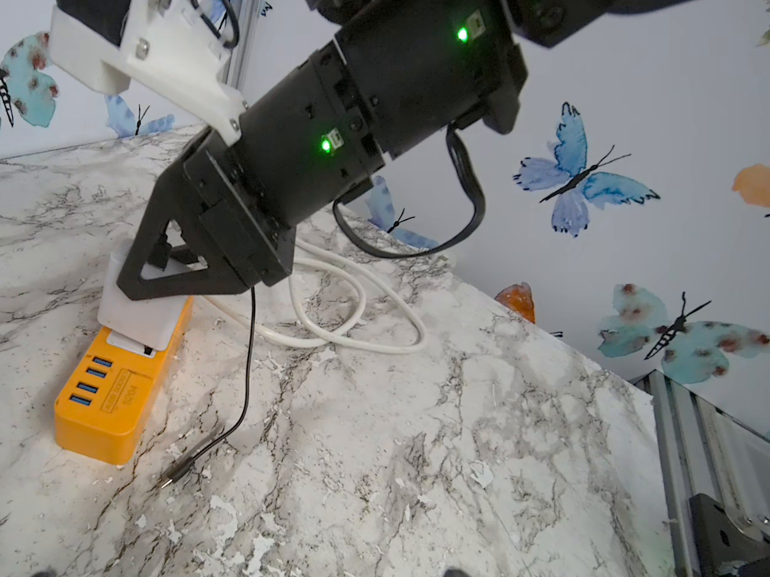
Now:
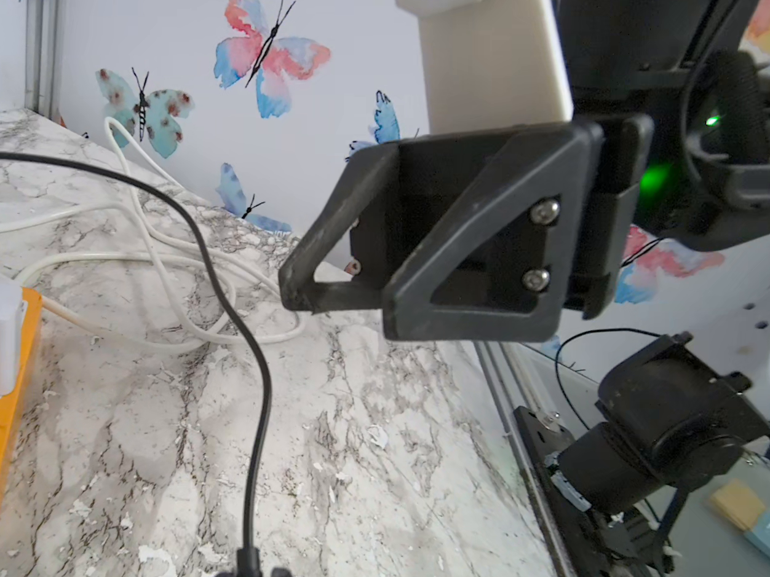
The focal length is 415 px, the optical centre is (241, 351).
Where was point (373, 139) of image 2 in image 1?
[553, 156]
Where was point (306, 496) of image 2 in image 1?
[379, 505]
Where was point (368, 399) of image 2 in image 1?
[480, 434]
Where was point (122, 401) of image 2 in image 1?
[227, 376]
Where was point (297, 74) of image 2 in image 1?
hidden
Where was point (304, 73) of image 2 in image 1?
hidden
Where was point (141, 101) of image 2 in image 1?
hidden
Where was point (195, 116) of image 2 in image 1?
hidden
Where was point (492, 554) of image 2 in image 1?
out of view
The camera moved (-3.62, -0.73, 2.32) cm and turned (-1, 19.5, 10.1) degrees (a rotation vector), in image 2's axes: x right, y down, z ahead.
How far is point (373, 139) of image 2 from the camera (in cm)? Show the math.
In image 1: (553, 156)
Lens distortion: small, but non-square pixels can throw off triangulation
Depth ≈ 57.6 cm
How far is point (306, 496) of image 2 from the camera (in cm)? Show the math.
In image 1: (379, 505)
Lens distortion: small, but non-square pixels can throw off triangulation
Depth ≈ 29.3 cm
